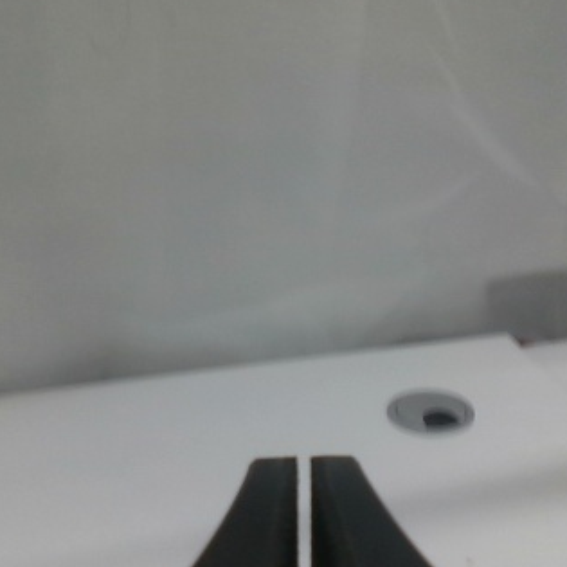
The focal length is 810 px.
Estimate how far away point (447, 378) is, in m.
0.584
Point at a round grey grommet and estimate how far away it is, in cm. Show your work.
Location: (427, 411)
Endpoints: (387, 412), (474, 412)
Span in pixels = 474 - 387 = 87 px
True span ≈ 5.7 cm
Depth = focal length * true span / span in pixels = 810 * 5.7 / 87 = 53.1 cm
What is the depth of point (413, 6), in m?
0.572
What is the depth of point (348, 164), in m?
0.601
